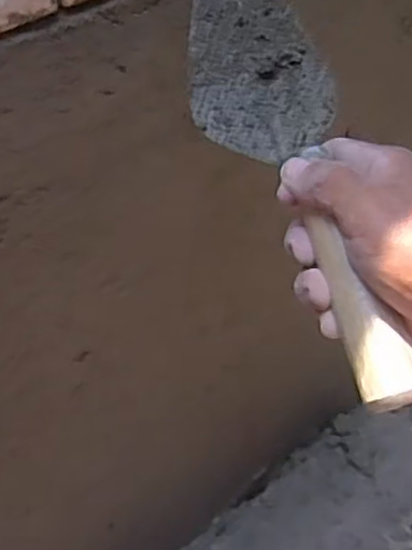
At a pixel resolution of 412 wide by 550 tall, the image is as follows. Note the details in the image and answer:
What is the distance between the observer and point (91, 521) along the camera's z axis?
25.91 inches

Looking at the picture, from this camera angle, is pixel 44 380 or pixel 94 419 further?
pixel 94 419

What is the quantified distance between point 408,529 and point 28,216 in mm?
530

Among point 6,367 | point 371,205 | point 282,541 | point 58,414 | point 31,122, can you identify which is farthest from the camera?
point 282,541

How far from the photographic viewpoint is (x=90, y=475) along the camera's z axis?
2.016 ft

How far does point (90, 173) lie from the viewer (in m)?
0.454

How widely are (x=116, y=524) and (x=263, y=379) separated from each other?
191mm

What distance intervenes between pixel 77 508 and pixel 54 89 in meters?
0.370

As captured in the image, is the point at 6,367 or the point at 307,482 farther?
the point at 307,482

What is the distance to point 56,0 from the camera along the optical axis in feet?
1.255

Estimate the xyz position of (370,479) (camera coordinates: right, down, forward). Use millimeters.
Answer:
(177, 219, 802)

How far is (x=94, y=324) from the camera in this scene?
528 mm

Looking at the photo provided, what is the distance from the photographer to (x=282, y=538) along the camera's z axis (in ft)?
2.539

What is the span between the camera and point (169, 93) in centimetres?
45.8

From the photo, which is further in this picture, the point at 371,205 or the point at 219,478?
the point at 219,478

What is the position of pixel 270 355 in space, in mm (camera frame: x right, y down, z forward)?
(63, 78, 721)

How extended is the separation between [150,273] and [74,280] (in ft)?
0.213

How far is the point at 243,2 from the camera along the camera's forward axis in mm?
427

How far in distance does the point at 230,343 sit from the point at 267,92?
0.960 feet

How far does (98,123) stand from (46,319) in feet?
0.455

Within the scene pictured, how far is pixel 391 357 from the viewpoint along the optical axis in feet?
1.095

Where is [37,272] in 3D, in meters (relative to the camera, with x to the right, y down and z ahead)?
(-0.105, -0.002, 0.469)

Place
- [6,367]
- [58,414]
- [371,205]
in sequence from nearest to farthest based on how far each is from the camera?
[371,205], [6,367], [58,414]
